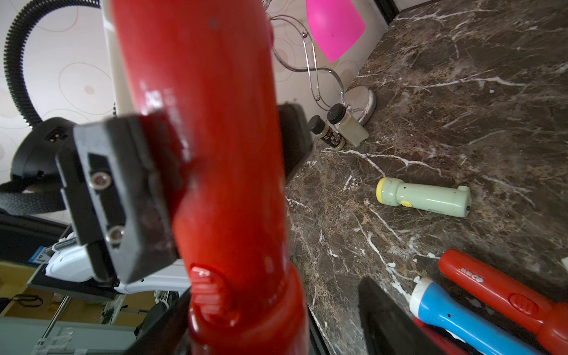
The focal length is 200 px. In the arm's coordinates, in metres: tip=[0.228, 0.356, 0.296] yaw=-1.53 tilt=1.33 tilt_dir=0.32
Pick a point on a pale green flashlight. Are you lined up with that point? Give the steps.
Pale green flashlight: pixel (448, 201)
Where the gripper would land if lowered straight down: (284, 289)
Error right in the image ≈ 0.062 m
Error up in the image ≈ 0.137 m
Image right, in the arm's axes = (cos(yaw), sin(yaw)) = (cos(-1.53), sin(-1.53)) = (0.041, -0.999)
Image up, in the arm's axes = (-sin(yaw), cos(yaw)) = (0.999, 0.041)
Move = error right · image right + error up · image up = 0.062 · (0.041, -0.999) + 0.137 · (0.999, 0.041) = (0.139, -0.056) m
Target = tip + move = (0.228, 0.356) + (0.139, -0.056) = (0.367, 0.300) m
Distance to move = √(0.139² + (-0.056)²) = 0.150 m
Lined up (within 0.02 m)? 0.150 ≥ 0.02, so no
